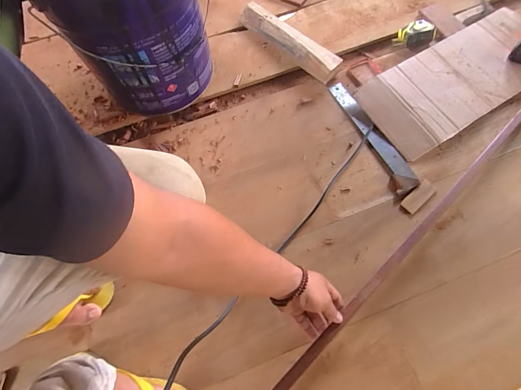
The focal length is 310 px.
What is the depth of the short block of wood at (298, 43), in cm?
80.2
